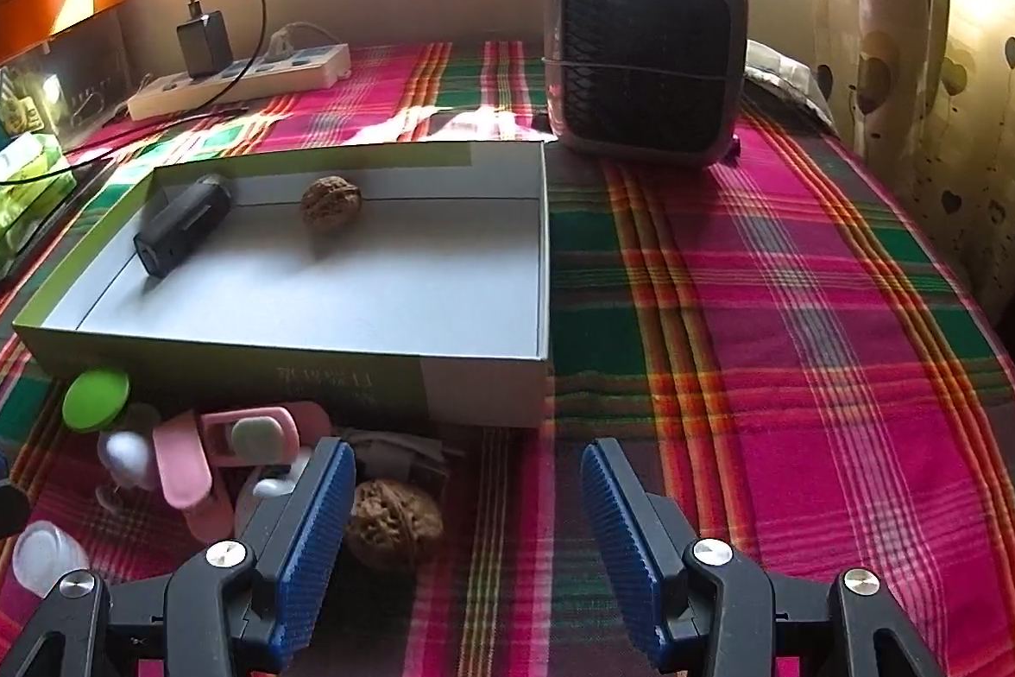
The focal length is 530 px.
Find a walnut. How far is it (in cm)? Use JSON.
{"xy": [330, 202], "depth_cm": 25.0}
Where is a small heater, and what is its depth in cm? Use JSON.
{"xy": [646, 22], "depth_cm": 23.9}
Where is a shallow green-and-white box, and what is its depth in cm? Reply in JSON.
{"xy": [406, 315], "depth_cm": 22.0}
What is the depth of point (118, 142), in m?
0.439
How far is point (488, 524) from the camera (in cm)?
15.3
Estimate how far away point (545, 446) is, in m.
0.171
